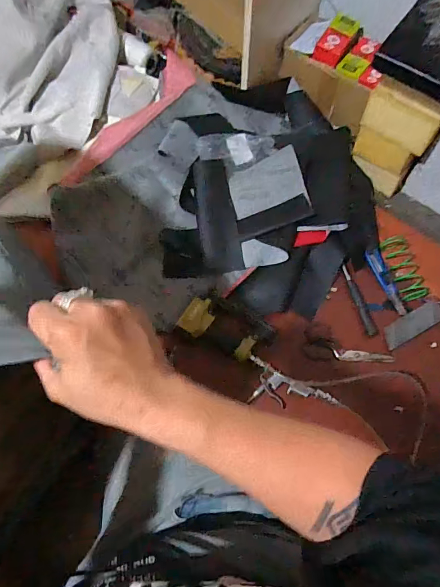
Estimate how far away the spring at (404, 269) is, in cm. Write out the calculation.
Edges: (389, 237), (417, 300)
True size parallel to the image plane ≈ 15.2 cm
Size in the image = √((417 − 389)² + (300 − 237)²) = 69 px
Focal length ≈ 390 px
Depth = focal length × true size / size in the image = 390 × 15.2 / 69 = 85.9 cm
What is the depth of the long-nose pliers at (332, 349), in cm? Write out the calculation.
Edges: (304, 331), (390, 362)
True size parallel to the image plane ≈ 19.8 cm
Size in the image = √((390 − 304)² + (362 − 331)²) = 91 px
Depth = focal length × true size / size in the image = 390 × 19.8 / 91 = 84.9 cm
